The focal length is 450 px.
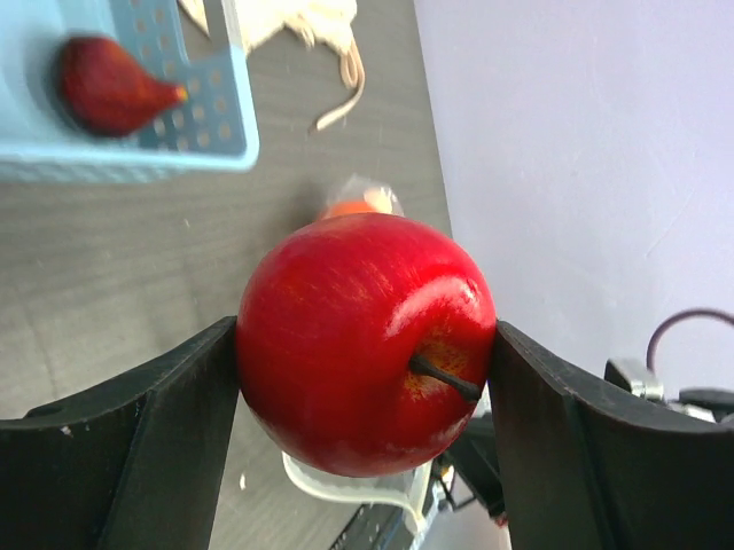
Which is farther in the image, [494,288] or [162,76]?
[494,288]

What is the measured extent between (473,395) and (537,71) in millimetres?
777

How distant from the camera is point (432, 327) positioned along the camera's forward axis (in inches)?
4.39

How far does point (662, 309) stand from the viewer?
0.745 meters

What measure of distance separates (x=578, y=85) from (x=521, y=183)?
0.178m

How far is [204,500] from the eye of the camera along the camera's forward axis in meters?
0.109

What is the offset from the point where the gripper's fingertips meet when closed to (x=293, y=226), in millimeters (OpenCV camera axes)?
(-65, -63, 257)

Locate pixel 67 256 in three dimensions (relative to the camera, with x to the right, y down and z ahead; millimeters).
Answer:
(-157, -11, 232)

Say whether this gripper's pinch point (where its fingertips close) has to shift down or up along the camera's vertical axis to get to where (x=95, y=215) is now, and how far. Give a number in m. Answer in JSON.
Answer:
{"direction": "up", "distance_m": 0.051}

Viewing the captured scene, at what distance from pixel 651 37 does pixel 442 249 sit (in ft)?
2.522

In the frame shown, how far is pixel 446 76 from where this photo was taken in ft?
2.654

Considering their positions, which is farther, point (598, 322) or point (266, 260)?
point (598, 322)

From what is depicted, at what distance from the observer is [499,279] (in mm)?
856

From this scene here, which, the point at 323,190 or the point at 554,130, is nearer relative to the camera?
the point at 323,190

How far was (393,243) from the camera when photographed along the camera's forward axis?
0.113 meters

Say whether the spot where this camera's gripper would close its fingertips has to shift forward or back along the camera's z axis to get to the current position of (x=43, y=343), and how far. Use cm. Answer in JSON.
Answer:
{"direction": "forward", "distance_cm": 6.9}

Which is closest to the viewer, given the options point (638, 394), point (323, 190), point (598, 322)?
point (638, 394)

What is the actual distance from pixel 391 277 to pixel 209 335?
5.5 cm

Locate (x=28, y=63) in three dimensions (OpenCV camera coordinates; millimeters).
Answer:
(-170, -107, 224)

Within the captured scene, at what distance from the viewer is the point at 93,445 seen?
64 mm

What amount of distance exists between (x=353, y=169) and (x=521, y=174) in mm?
403

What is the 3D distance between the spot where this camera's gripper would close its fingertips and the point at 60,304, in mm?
173

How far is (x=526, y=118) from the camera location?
0.768 meters

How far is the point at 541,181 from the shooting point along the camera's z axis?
2.561 ft

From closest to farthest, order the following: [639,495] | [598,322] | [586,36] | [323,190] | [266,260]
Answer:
[639,495], [266,260], [323,190], [586,36], [598,322]

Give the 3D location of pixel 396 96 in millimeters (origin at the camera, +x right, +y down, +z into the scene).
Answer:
(42, -262, 652)

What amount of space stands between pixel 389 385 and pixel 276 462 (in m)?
0.287
